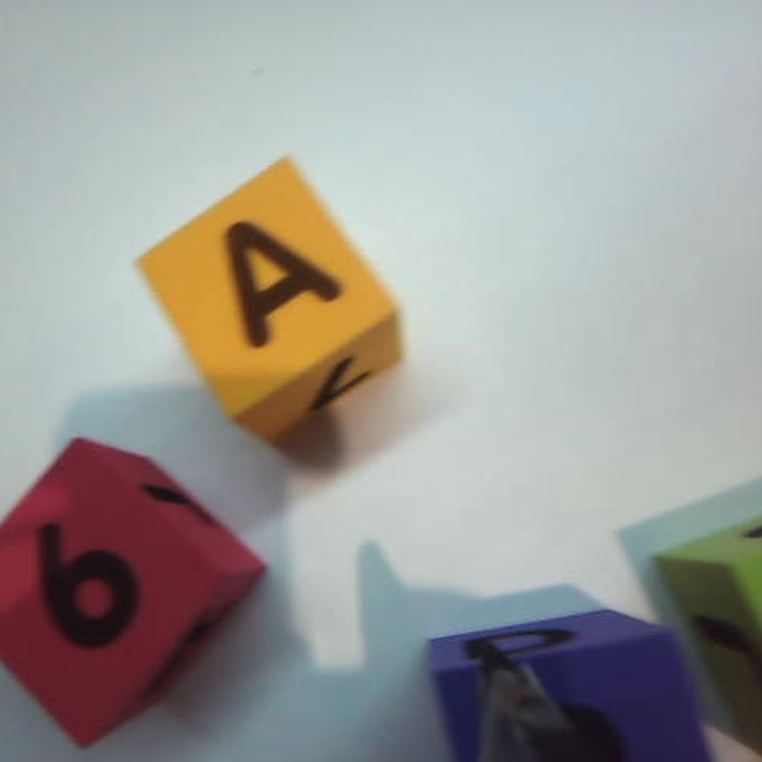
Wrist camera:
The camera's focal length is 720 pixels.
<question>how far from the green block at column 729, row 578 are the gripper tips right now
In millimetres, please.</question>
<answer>The green block at column 729, row 578 is located 116 millimetres from the end effector's fingertips.</answer>
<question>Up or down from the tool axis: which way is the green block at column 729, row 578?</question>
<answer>For pointing at the green block at column 729, row 578, the required vertical shift in the end effector's frame is down.</answer>
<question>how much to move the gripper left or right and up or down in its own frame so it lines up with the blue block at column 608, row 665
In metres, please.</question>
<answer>In the end effector's frame, pointing the fingers straight at the blue block at column 608, row 665 calls for a shift of 0.073 metres to the right and 0.043 metres down.</answer>
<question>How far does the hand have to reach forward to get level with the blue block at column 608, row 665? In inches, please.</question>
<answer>Moving straight along its axis, the tool tip reaches the level of the blue block at column 608, row 665 after 1.5 inches.</answer>
